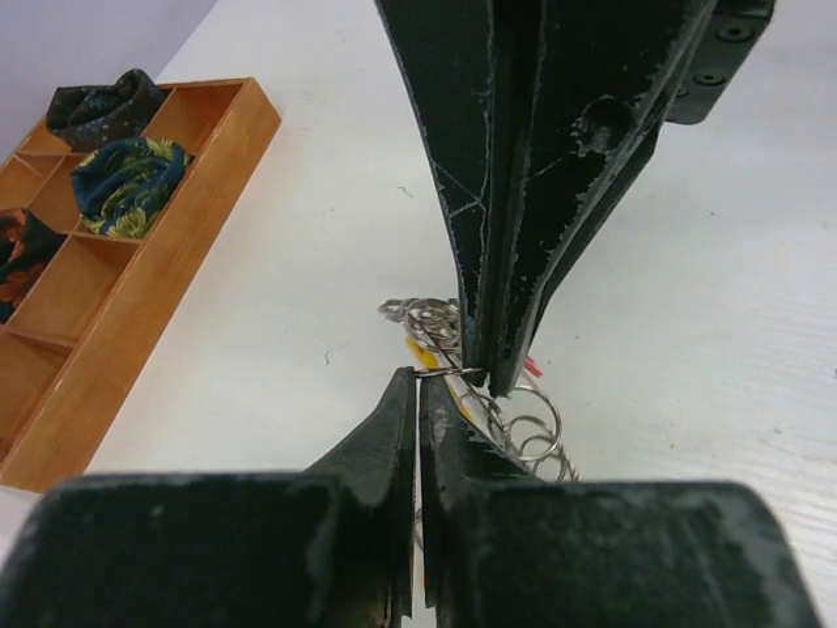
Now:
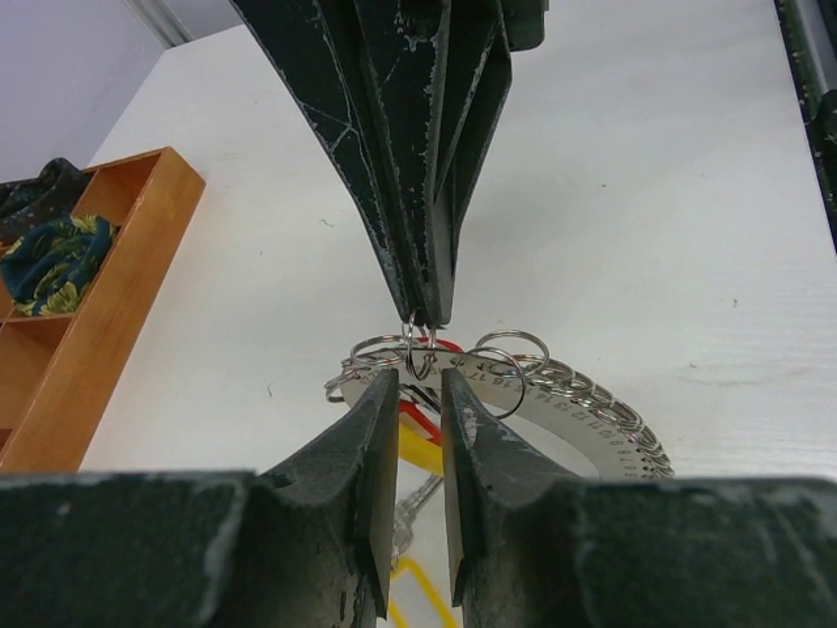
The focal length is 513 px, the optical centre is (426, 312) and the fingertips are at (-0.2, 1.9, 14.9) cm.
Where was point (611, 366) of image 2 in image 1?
[689, 411]
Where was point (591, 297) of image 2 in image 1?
[681, 333]
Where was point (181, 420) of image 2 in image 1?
[234, 368]
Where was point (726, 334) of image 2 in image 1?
[820, 405]
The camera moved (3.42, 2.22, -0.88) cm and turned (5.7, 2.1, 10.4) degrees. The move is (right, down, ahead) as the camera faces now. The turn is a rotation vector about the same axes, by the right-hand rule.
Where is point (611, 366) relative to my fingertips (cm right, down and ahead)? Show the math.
In image 1: (689, 411)
Lens distortion: small
Corrected for the turn = (689, 411) rotated by (-5.7, -2.1, -10.4) degrees = (689, 414)
Disparity in x = 689 - 611 = 78 px
Pixels from centre = 689 - 426 = 263 px
Depth = (focal length * move right - pixels from centre * move ahead) / disparity = (513 * 3.42 - 263 * (-0.88)) / 78 = (1754.46 - (-231.44)) / 78 = 1985.9 / 78 = 25.5 cm
Right of the camera = (x - centre x) * depth / focal length = (611 - 426) * 25.5 / 513 = 9.2 cm
Down from the camera = (y - centre y) * depth / focal length = (366 - 312) * 25.5 / 513 = 2.7 cm
From the fingertips = (right, down, depth) - fingertips = (9.2, 2.7, 25.5) - (-0.2, 1.9, 14.9) = (9.4, 0.8, 10.6) cm
Would closing now pinch that exact spot? no
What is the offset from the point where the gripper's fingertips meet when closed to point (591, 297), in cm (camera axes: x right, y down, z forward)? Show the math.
In image 1: (681, 333)
Lens distortion: small
Corrected for the turn = (681, 333) rotated by (-5.7, -2.1, -10.4) degrees = (663, 339)
Disparity in x = 663 - 591 = 72 px
Pixels from centre = 663 - 426 = 237 px
Depth = (focal length * move right - pixels from centre * move ahead) / disparity = (513 * 3.42 - 237 * (-0.88)) / 72 = (1754.46 - (-208.56)) / 72 = 1963.02 / 72 = 27.3 cm
Right of the camera = (x - centre x) * depth / focal length = (591 - 426) * 27.3 / 513 = 8.8 cm
Down from the camera = (y - centre y) * depth / focal length = (297 - 312) * 27.3 / 513 = -0.8 cm
From the fingertips = (right, down, depth) - fingertips = (8.8, -0.8, 27.3) - (-0.2, 1.9, 14.9) = (9.0, -2.7, 12.4) cm
Would closing now pinch that exact spot? no
